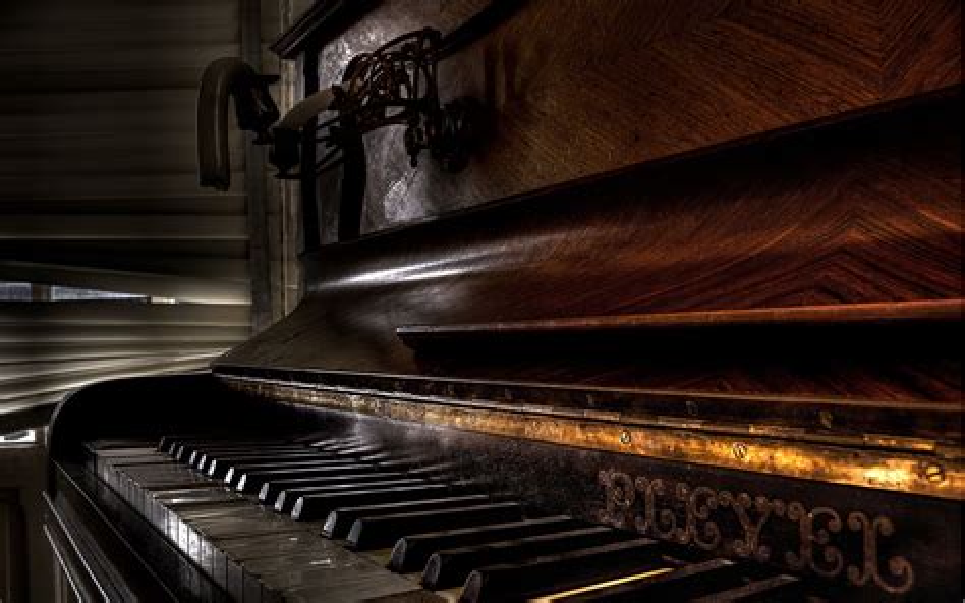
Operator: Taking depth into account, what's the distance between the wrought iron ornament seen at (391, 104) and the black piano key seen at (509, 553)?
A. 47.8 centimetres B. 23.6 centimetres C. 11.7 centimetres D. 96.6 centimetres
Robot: A. 47.8 centimetres
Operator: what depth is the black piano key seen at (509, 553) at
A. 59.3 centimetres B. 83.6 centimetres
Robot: A. 59.3 centimetres
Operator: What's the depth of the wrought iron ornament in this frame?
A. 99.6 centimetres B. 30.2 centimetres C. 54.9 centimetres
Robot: A. 99.6 centimetres
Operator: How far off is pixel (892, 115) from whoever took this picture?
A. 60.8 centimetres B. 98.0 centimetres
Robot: A. 60.8 centimetres
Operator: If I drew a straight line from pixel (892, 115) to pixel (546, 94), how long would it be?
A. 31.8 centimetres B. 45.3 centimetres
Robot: A. 31.8 centimetres
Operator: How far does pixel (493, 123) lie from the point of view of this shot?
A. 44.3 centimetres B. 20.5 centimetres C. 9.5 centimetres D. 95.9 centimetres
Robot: D. 95.9 centimetres
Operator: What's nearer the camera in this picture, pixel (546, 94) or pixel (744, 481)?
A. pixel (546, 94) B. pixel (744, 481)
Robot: B. pixel (744, 481)
